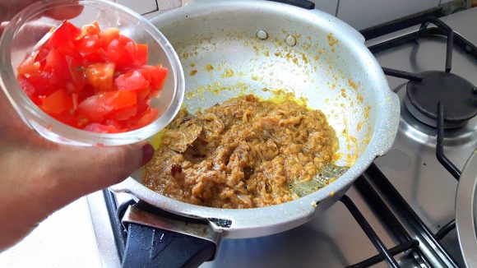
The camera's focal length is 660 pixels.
sensor-to-cooking paste in pan distance = 523 mm
spatial distance the cooking paste in pan at <240, 153> to pixel <300, 79> = 114 mm
pixel <338, 111> camera distance = 568 mm
pixel <300, 79> depth from viewpoint = 599 mm
pixel <275, 182> range from camera = 508 mm
pixel <296, 184> depth estimate = 512 mm
pixel <296, 184> to pixel <275, 182> straight line = 17 mm
